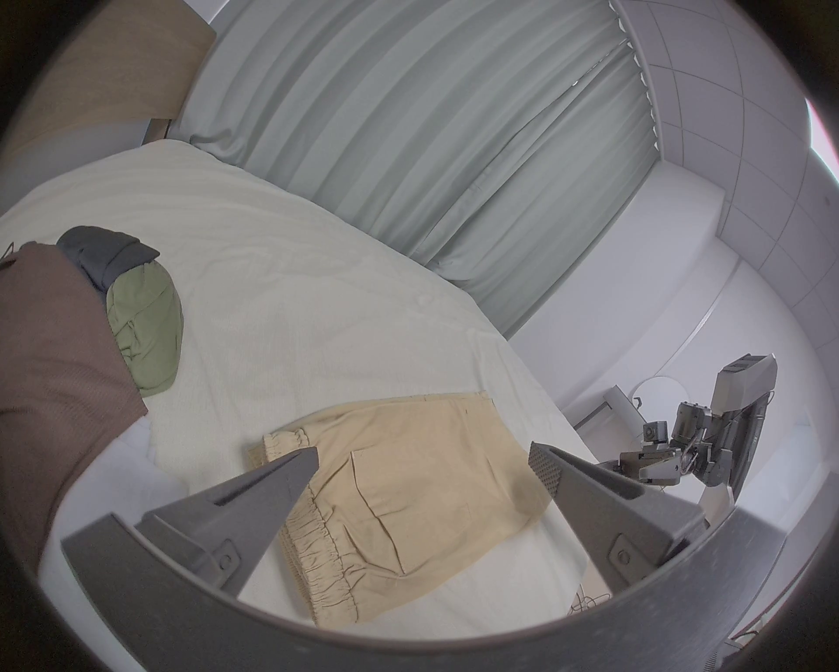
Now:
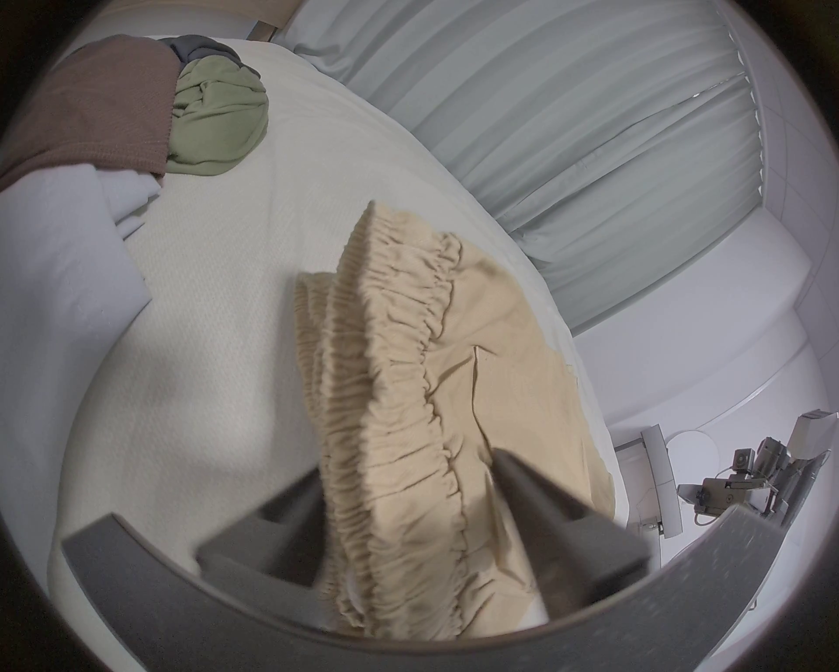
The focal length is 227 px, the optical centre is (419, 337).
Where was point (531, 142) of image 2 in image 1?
[424, 180]
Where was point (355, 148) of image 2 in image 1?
[254, 282]
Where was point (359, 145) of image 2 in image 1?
[257, 274]
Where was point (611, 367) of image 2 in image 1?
[555, 350]
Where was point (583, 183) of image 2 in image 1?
[480, 203]
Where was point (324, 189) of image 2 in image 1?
[239, 358]
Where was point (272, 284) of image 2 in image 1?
[236, 453]
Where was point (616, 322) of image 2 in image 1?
[547, 310]
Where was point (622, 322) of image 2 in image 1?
[553, 308]
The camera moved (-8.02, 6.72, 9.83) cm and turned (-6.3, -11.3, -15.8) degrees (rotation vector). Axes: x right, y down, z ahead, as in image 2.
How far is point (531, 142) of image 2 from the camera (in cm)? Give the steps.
Same point in image 1: (424, 180)
Lens distortion: too large to triangulate
Depth by eye ≈ 79.0 cm
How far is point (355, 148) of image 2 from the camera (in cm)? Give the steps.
Same point in image 1: (254, 282)
Lens distortion: too large to triangulate
Depth by eye ≈ 24.4 cm
